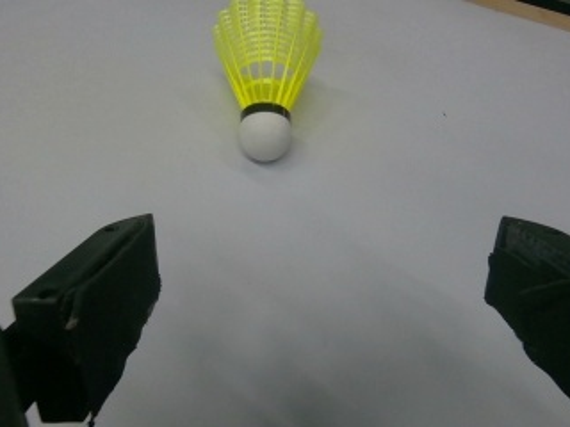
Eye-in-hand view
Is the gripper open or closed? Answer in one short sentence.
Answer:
The gripper is open, with its two fingers wide apart.
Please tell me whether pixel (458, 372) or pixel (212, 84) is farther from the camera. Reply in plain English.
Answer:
Between pixel (212, 84) and pixel (458, 372), the one that lies farther from the camera is pixel (212, 84).
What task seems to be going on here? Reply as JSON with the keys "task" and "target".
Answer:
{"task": "probably reaching to pick up an object", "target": "yellow and white shuttlecock"}
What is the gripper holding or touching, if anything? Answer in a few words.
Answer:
Nothing; it appears empty.
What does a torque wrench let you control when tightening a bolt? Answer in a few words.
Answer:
How much torque is applied
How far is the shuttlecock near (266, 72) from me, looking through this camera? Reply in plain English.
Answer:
The distance between the lens and the shuttlecock near (266, 72) is 200 millimetres.
